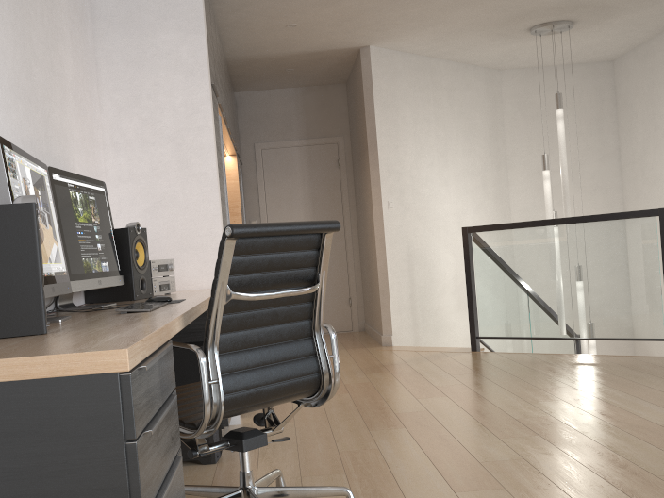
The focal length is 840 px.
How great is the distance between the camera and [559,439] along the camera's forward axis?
12.1 ft

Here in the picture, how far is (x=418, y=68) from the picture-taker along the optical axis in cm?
812

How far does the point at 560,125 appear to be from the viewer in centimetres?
738

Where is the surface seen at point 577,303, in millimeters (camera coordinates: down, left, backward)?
(398, -1785, -6233)

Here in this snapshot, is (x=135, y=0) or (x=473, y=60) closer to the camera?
(x=135, y=0)

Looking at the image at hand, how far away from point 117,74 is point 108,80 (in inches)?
2.3

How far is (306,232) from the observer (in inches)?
98.4

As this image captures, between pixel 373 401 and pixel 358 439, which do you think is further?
pixel 373 401

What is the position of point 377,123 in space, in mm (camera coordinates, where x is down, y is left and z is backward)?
(-1127, -405, -7590)

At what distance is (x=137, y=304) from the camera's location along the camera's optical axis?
117 inches

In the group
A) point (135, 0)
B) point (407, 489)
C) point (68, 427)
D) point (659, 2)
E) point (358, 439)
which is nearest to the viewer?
point (68, 427)

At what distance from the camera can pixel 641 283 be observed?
19.4 ft

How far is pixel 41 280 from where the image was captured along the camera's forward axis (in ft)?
6.61

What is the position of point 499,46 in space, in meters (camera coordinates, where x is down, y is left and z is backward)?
(-1.91, -1.58, -8.13)

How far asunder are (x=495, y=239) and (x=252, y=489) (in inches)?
173

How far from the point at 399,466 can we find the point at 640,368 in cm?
261

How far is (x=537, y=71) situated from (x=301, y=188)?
2.84 m

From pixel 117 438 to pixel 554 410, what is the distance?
3.22 metres

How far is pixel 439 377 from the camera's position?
18.4ft

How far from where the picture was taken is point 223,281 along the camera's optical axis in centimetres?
233

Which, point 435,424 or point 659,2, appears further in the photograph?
point 659,2

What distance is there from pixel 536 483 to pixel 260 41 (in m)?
4.96

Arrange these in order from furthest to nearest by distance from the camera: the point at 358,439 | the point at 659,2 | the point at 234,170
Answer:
the point at 234,170, the point at 659,2, the point at 358,439
